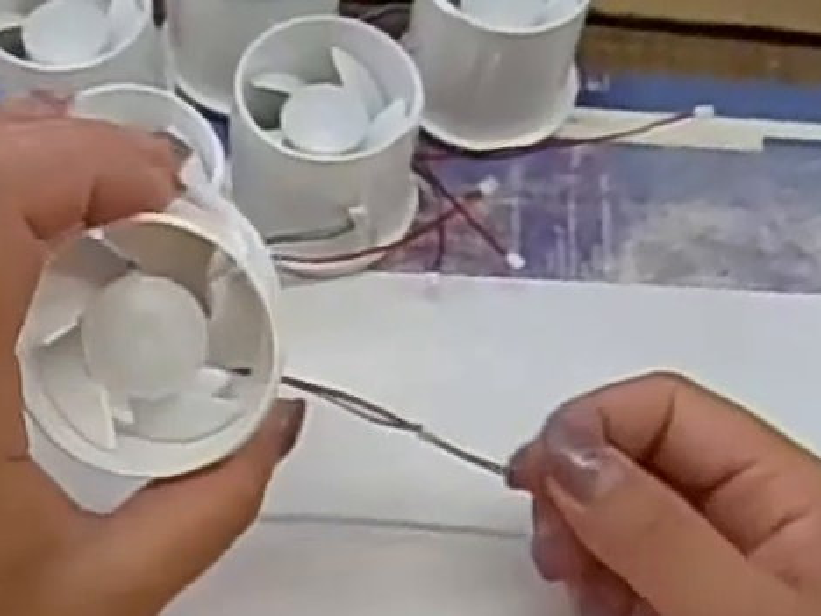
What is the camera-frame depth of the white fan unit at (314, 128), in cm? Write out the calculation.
Edges: (326, 14), (326, 276)
Actual size across the line of sight ≈ 7.6 cm
Apparent size = 276 - 14 = 262 px
Focal length ≈ 1240 px
Depth = focal length * actual size / apparent size = 1240 * 7.6 / 262 = 36.0 cm
